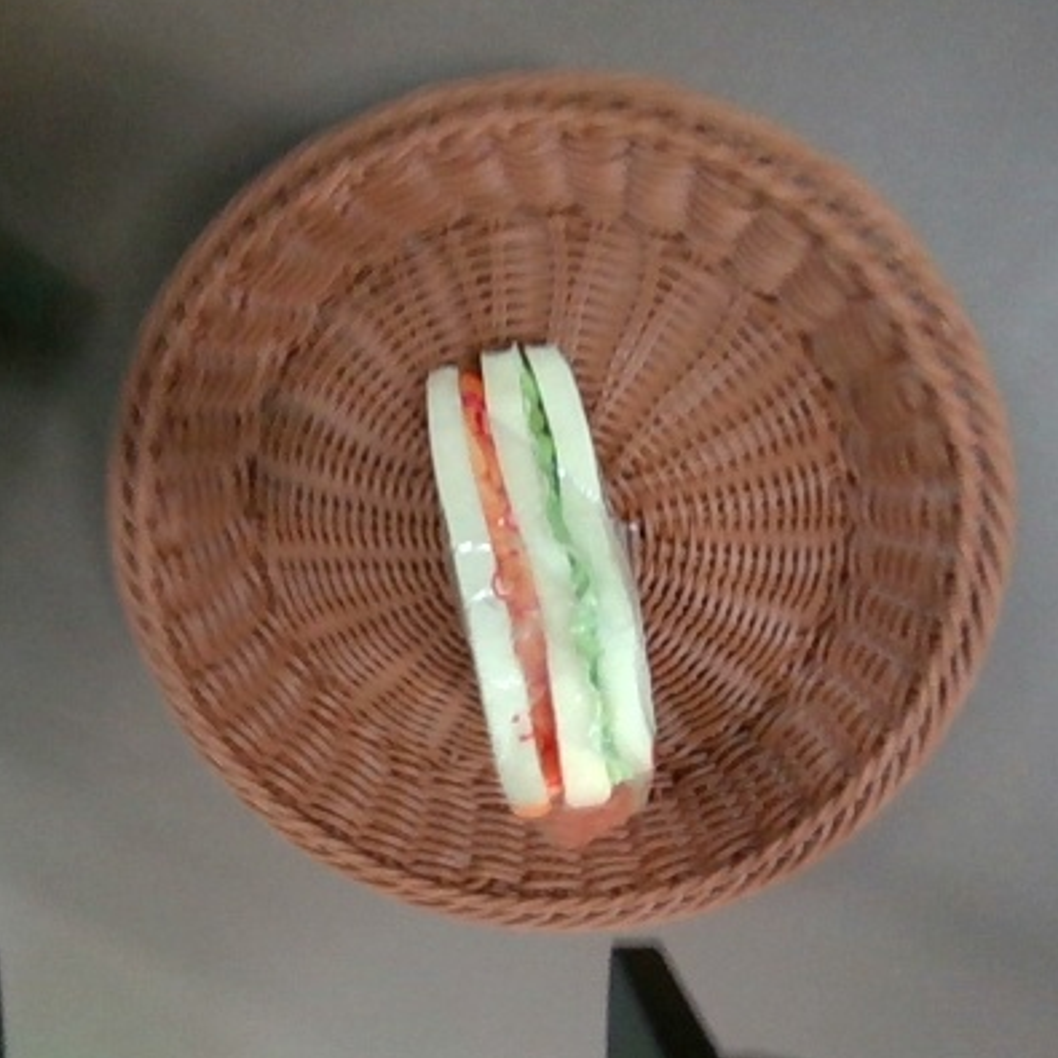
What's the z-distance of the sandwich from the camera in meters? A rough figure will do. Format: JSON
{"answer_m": 0.32}
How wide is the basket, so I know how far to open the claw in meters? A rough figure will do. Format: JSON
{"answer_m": 0.29}
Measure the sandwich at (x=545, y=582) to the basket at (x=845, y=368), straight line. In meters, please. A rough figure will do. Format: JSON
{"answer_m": 0.13}
